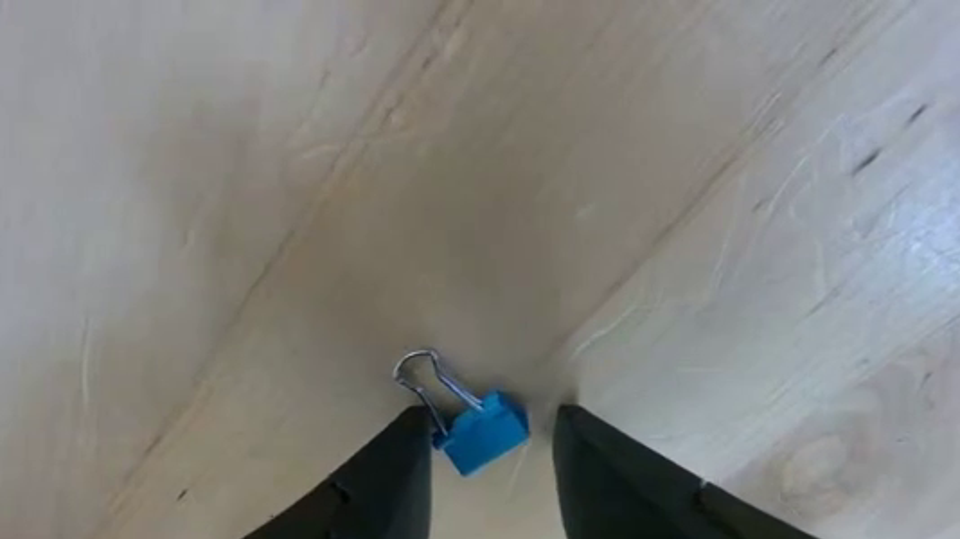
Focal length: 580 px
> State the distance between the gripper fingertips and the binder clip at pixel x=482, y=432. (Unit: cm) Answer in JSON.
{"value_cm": 0.7}
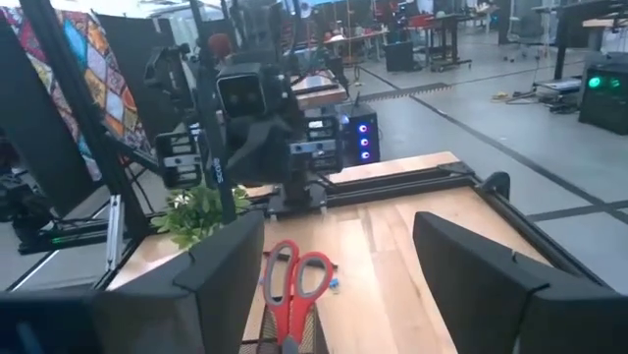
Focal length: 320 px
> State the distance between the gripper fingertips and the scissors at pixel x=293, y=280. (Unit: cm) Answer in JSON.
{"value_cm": 24.6}
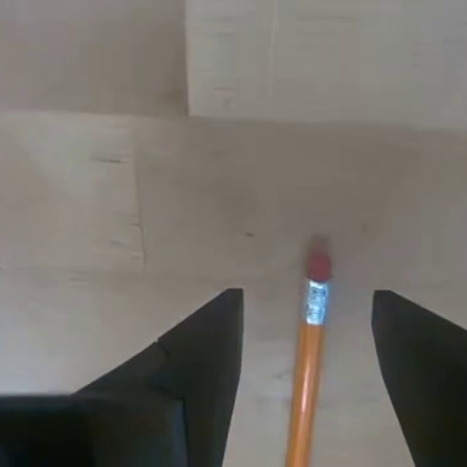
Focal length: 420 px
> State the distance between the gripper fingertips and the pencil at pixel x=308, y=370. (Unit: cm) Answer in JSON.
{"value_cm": 2.7}
